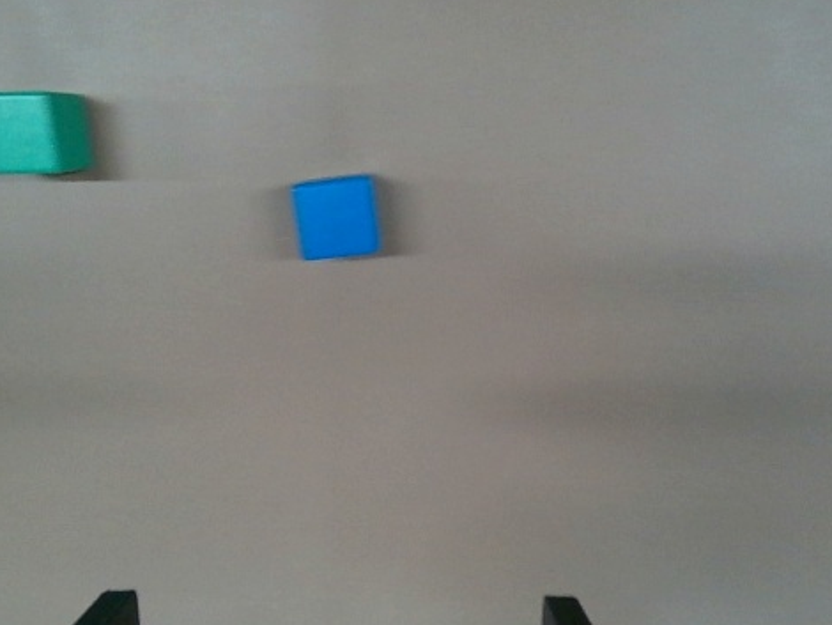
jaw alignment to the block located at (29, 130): left: 216 mm and up: 174 mm
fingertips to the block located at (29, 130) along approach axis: 288 mm
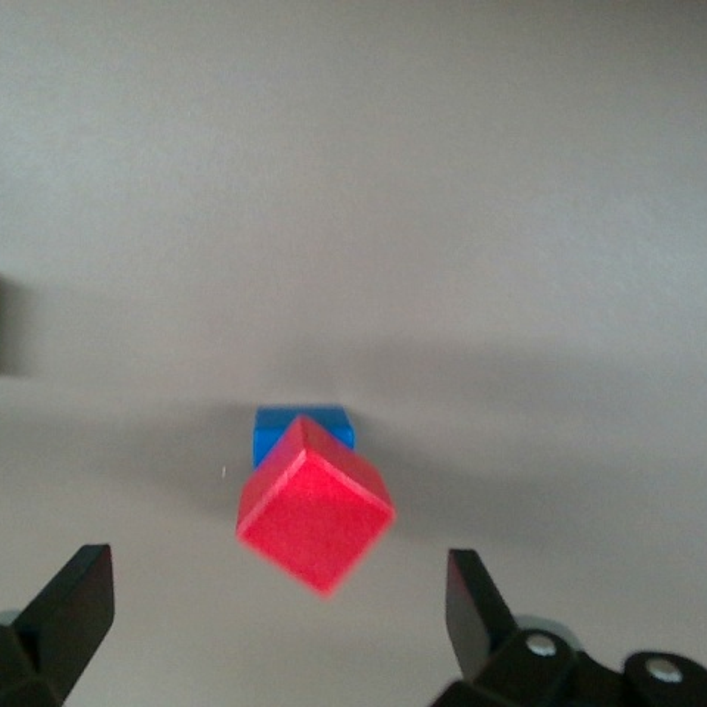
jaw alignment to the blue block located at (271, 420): left: 15 mm and up: 11 mm
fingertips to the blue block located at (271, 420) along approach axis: 136 mm
